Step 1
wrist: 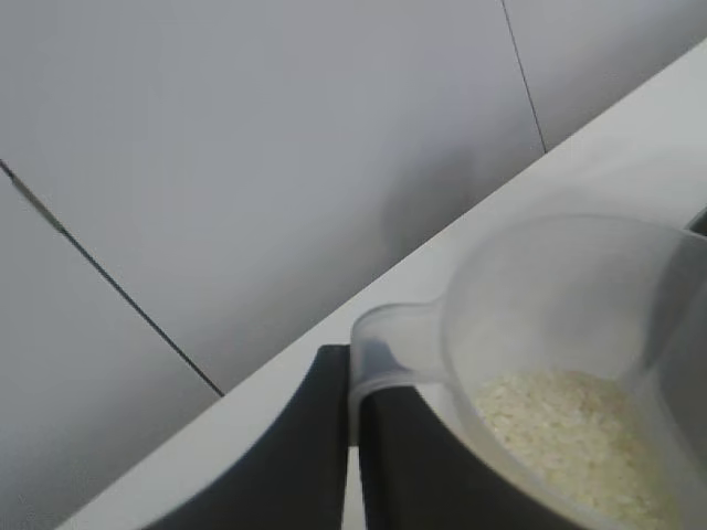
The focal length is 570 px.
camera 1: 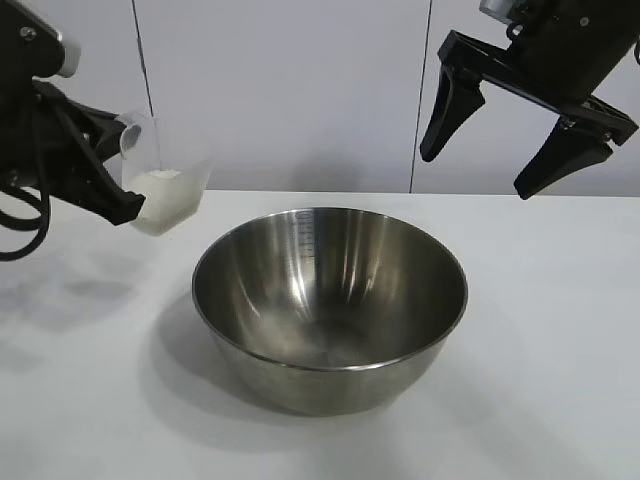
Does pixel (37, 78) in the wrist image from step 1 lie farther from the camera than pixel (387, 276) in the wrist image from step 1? no
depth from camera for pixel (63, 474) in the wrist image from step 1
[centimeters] approx. 43.2 cm
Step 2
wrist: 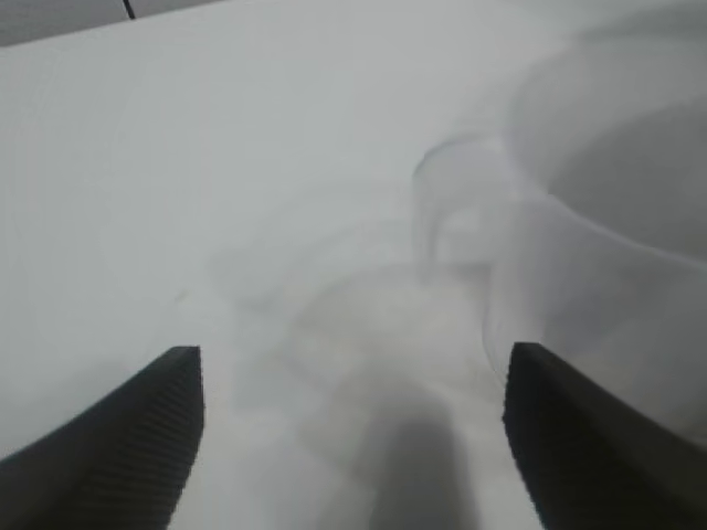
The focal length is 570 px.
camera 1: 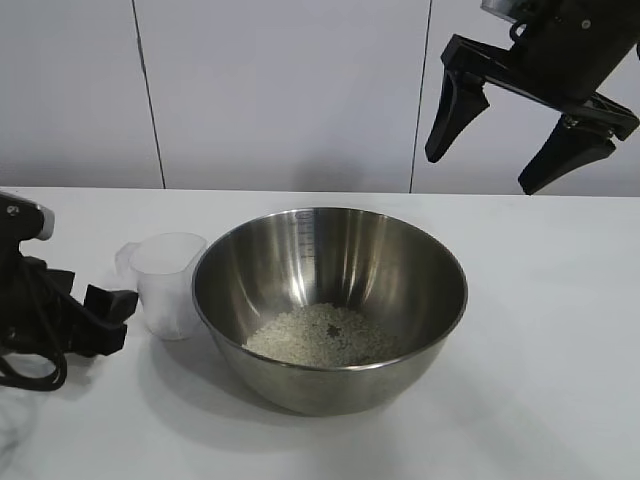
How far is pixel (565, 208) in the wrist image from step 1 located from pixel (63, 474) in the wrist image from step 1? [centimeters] approx. 42.4 cm
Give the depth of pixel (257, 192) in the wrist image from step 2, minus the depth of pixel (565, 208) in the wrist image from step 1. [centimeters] -19.4 cm
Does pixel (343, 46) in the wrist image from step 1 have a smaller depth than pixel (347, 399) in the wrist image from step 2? no
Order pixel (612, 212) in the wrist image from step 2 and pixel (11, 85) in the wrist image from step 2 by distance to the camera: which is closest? pixel (612, 212) in the wrist image from step 2
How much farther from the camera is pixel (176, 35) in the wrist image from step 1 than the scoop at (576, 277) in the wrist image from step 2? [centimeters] 17.4 cm
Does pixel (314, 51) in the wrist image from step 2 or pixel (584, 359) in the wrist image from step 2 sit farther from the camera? pixel (314, 51) in the wrist image from step 2
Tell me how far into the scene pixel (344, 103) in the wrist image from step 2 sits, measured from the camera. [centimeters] approx. 26.5 cm
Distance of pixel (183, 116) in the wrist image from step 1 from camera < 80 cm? yes
